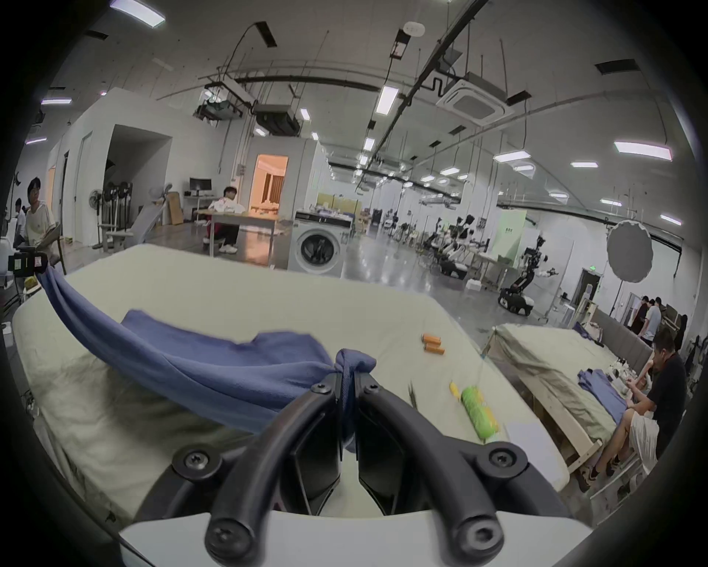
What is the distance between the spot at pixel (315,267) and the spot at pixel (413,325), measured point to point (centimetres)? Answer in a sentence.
My estimate is 160.3 cm.
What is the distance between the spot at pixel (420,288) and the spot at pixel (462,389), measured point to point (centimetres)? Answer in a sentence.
My estimate is 290.5 cm.
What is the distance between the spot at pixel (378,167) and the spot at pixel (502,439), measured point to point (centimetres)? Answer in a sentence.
My estimate is 854.6 cm.
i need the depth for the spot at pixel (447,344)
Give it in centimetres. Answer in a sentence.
The spot at pixel (447,344) sits about 72.5 cm away.
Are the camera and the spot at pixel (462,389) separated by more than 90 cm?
No
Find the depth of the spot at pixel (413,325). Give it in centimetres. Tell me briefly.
Roughly 81.2 cm.
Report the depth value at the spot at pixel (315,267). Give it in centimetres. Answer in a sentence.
I'd estimate 223.0 cm.
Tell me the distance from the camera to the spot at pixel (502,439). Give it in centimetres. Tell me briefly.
About 32.2 cm.
